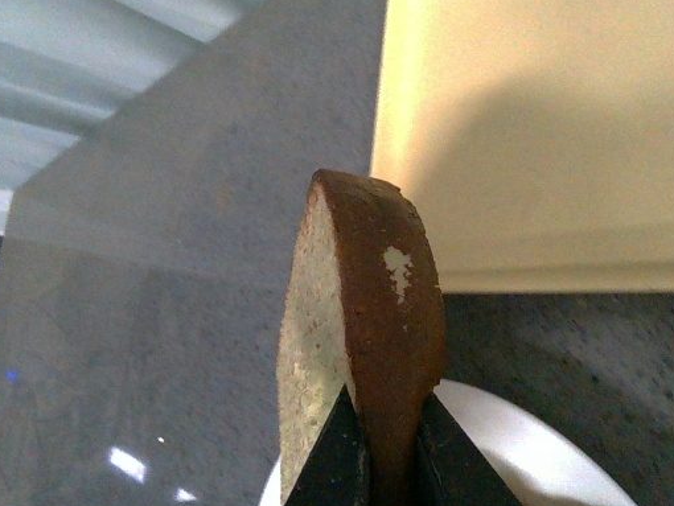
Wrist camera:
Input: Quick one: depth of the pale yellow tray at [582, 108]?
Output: That's 193 mm.
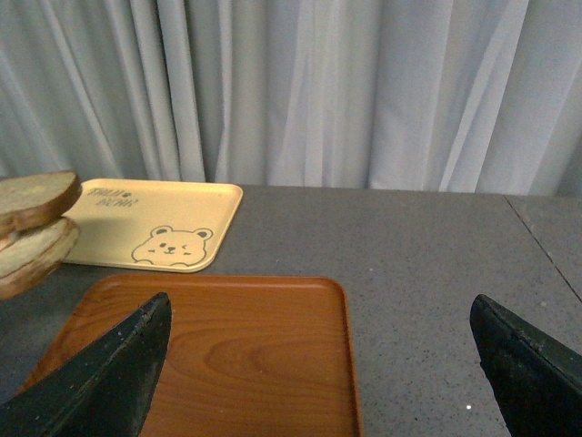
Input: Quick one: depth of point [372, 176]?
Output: That's 649 mm.
